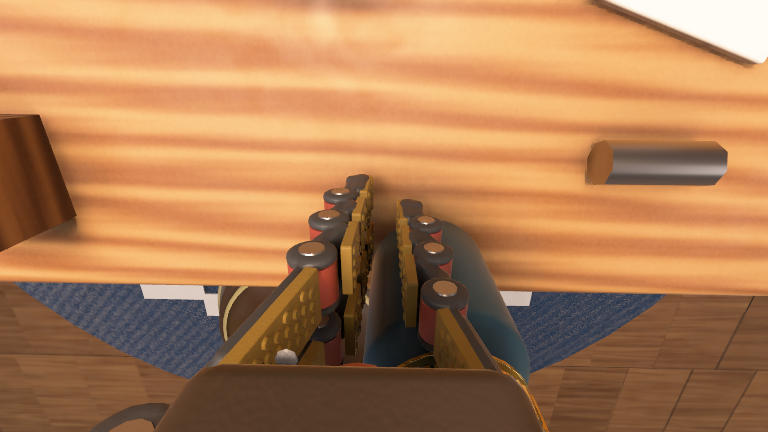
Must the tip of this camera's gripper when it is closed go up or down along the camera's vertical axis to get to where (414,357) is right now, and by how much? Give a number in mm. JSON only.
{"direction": "down", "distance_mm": 41}

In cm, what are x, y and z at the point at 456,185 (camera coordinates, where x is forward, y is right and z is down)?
(20.0, 4.2, -1.8)

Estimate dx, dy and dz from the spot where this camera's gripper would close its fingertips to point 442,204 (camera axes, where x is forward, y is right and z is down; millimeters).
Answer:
(36, 34, -14)

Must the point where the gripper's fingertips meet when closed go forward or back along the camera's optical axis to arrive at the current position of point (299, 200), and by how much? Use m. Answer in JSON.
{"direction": "forward", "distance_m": 0.037}

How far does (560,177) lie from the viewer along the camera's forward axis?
0.646ft

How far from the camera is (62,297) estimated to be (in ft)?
3.766

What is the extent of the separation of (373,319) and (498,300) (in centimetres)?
5.4

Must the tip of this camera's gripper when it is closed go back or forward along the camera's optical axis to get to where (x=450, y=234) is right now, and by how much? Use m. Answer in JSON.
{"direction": "forward", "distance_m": 0.019}

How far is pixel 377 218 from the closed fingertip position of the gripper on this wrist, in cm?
4.1

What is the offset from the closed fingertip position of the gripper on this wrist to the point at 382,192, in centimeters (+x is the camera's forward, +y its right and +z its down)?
(3.4, -0.1, -2.0)

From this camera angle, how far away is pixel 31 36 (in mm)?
174

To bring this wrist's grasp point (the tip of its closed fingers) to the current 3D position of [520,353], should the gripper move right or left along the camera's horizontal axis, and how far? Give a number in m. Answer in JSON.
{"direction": "right", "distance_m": 0.051}

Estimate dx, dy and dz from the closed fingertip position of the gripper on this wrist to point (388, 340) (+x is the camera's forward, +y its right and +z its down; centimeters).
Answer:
(-3.8, 0.2, 4.0)

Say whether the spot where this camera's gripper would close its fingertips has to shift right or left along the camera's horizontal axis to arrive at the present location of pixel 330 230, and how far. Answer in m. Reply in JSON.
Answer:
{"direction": "left", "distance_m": 0.018}

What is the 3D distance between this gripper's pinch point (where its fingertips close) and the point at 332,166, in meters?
0.054

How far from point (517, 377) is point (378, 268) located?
0.282 ft

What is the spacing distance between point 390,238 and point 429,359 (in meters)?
0.091

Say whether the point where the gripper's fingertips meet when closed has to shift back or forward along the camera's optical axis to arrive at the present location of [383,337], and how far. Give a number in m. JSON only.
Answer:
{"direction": "back", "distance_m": 0.037}

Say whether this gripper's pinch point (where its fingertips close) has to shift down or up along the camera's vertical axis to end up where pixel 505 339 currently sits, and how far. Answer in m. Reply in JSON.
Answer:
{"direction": "down", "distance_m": 0.038}

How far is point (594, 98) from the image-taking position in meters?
0.180
